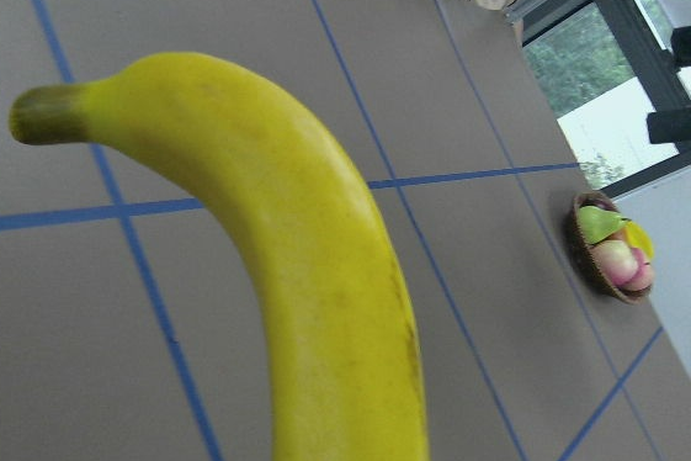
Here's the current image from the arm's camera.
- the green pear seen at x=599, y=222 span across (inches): 3
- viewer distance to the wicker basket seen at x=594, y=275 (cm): 102
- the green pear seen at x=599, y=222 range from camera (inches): 40
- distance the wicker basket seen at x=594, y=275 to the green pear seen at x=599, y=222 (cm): 10
